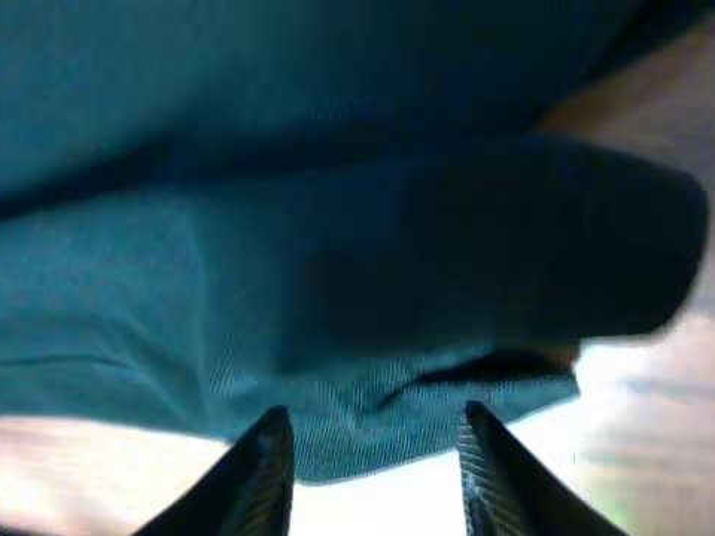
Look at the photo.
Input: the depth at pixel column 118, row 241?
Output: 13.8 centimeters
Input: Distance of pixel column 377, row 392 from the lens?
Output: 13.1 centimeters
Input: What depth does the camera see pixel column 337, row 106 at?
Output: 10.3 centimeters
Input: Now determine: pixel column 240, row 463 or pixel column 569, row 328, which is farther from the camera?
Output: pixel column 569, row 328
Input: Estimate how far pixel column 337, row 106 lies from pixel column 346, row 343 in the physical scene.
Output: 5.7 centimeters
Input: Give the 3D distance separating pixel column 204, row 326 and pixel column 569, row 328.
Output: 9.5 centimeters
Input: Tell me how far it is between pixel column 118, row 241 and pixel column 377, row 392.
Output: 8.4 centimeters
